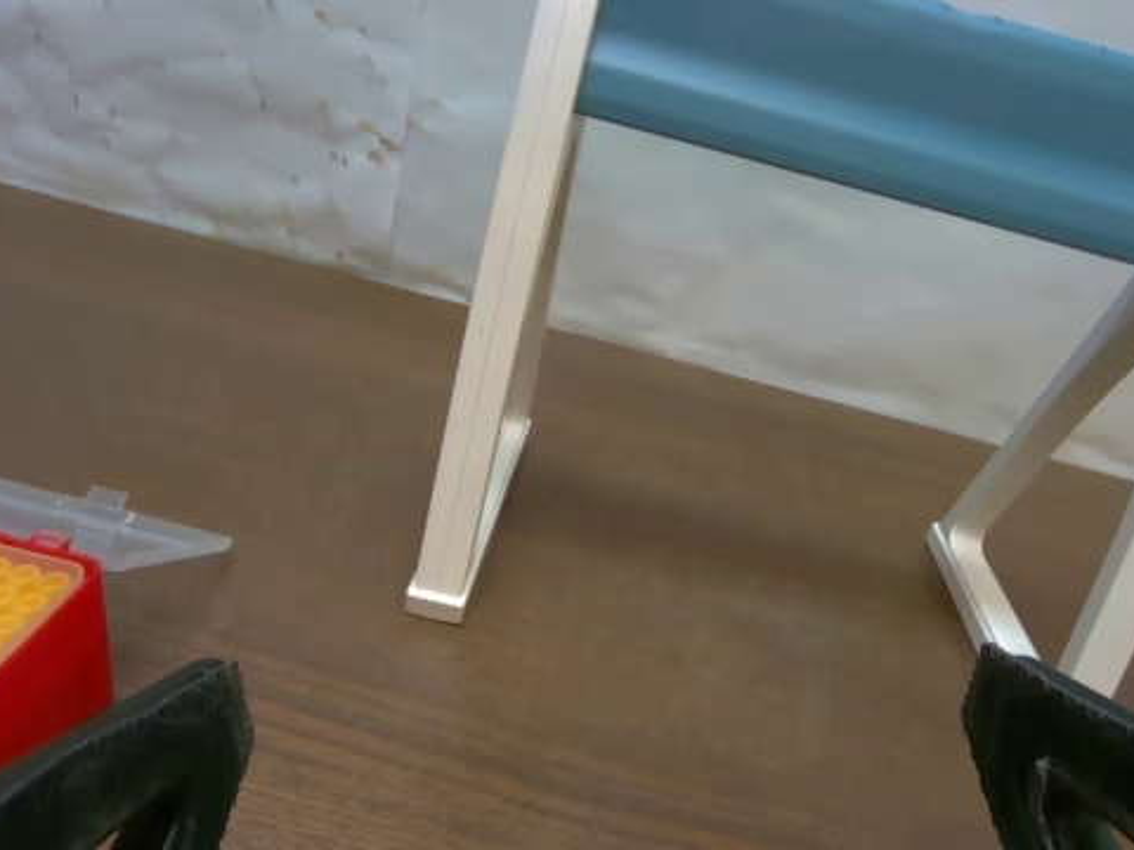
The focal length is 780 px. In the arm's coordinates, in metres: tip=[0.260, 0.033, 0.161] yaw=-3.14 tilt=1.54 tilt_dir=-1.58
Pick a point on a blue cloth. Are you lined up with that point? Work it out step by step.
Blue cloth: pixel (934, 105)
Where the gripper would land if it went straight down: below the picture
Offset right in the picture ≈ 0.101 m
Offset up in the picture ≈ 0.237 m
Picture right, in the arm's axes = (cos(yaw), sin(yaw)) = (cos(-3.14), sin(-3.14)) = (-1.000, -0.002)
Picture up, in the arm's axes = (-sin(yaw), cos(yaw)) = (0.002, -1.000)
Move = offset right × picture right + offset up × picture up = 0.101 × (-1.000, -0.002) + 0.237 × (0.002, -1.000) = (-0.101, -0.237) m
Target = tip + move = (0.260, 0.033) + (-0.101, -0.237) = (0.159, -0.204) m
Length of the move = √((-0.101)² + (-0.237)²) = 0.258 m
Lined up (within 0.02 m)? 0.258 ≥ 0.02, so no
